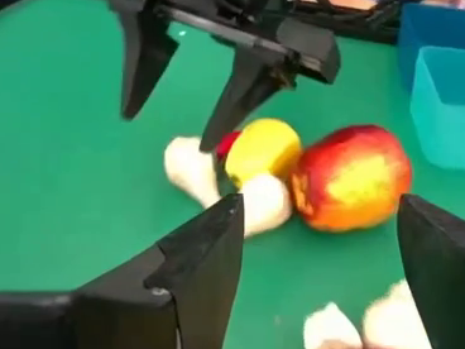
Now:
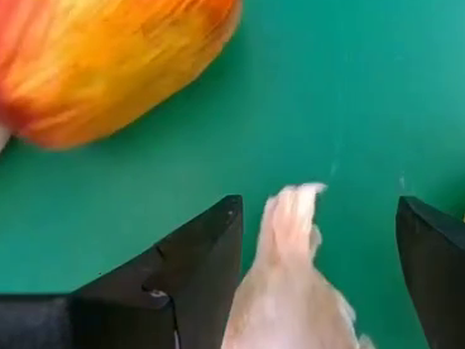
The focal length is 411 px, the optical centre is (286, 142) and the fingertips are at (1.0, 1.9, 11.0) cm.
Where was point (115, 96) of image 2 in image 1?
[355, 207]
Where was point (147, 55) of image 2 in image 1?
[373, 195]
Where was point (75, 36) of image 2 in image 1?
[356, 179]
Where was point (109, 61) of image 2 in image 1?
[361, 191]
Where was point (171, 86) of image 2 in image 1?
[368, 217]
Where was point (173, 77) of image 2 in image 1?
[372, 212]
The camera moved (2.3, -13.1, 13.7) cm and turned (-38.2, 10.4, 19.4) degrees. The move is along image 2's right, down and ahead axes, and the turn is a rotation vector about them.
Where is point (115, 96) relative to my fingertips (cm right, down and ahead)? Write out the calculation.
Match in image 1: (355, 207)
Lens distortion: small
Without the rotation = (355, 207) rotated by (38.2, -10.4, -19.4) degrees = (251, -100)
Disparity in y = -100 - 96 = -196 px
Pixels from centre = -100 - 142 = -242 px
Depth = (focal length * move down - pixels from centre * move ahead) / disparity = (411 * (-13.1) - (-242) * 13.7) / (-196) = (-5384.1 - (-3315.4)) / (-196) = -2068.7 / (-196) = 10.6 cm
Right of the camera = (x - centre x) * depth / focal length = (115 - 286) * 10.6 / 411 = -4.4 cm
Down from the camera = (y - centre y) * depth / focal length = (96 - 142) * 10.6 / 411 = -1.2 cm
From the fingertips = (right, down, depth) - fingertips = (-4.4, -1.2, 10.6) - (1.0, 1.9, 11.0) = (-5.4, -3.1, -0.4) cm
Would the fingertips close on that exact spot? no
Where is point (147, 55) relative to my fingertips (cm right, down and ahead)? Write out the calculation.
Match in image 1: (373, 195)
Lens distortion: small
Without the rotation = (373, 195) rotated by (38.2, -10.4, -19.4) degrees = (266, -122)
Disparity in y = -122 - 55 = -177 px
Pixels from centre = -122 - 142 = -264 px
Depth = (focal length * move down - pixels from centre * move ahead) / disparity = (411 * (-13.1) - (-264) * 13.7) / (-177) = (-5384.1 - (-3616.8)) / (-177) = -1767.3 / (-177) = 10.0 cm
Right of the camera = (x - centre x) * depth / focal length = (147 - 286) * 10.0 / 411 = -3.4 cm
Down from the camera = (y - centre y) * depth / focal length = (55 - 142) * 10.0 / 411 = -2.1 cm
From the fingertips = (right, down, depth) - fingertips = (-3.4, -2.1, 10.0) - (1.0, 1.9, 11.0) = (-4.4, -4.0, -1.0) cm
Would the fingertips close on that exact spot? no
